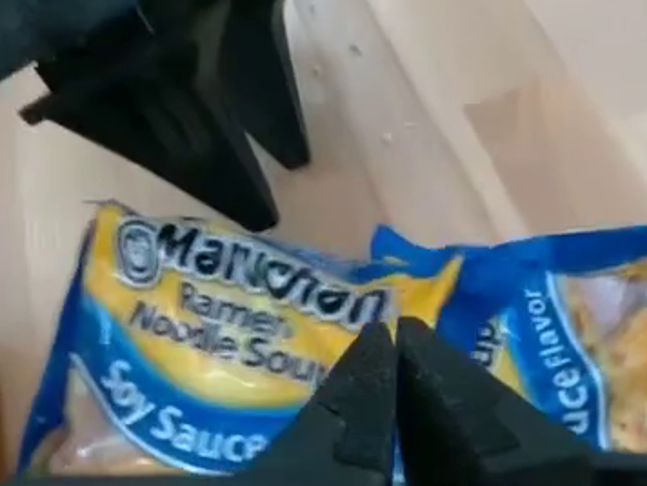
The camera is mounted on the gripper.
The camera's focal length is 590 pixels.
The z-distance from the camera to the spot at pixel (348, 60) is 26.7 cm.
The spot at pixel (398, 139) has a depth from the camera of 24.4 cm.
Comparing the spot at pixel (491, 81) with the spot at pixel (168, 4), the object at greater depth is the spot at pixel (491, 81).
The segment joining the spot at pixel (348, 60) and the spot at pixel (491, 81) has a length of 6.4 cm.
The z-distance from the camera to the spot at pixel (418, 428) is 8.1 cm.
